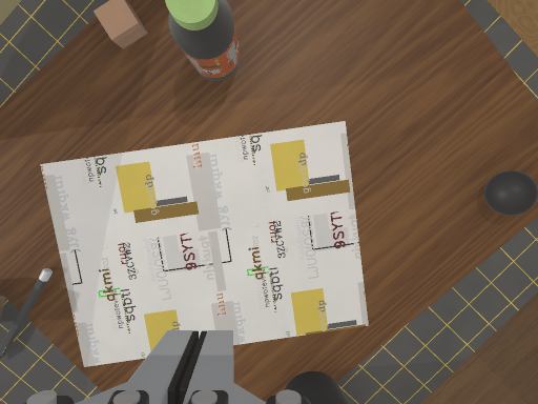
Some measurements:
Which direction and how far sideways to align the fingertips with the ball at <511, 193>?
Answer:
right: 0.238m
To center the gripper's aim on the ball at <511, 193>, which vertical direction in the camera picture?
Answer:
up
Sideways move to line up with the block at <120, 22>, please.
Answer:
left: 0.106m
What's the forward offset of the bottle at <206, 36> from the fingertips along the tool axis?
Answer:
0.156m
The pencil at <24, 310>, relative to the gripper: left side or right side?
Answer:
left
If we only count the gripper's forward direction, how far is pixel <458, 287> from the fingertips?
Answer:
0.274m
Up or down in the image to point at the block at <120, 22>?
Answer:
up
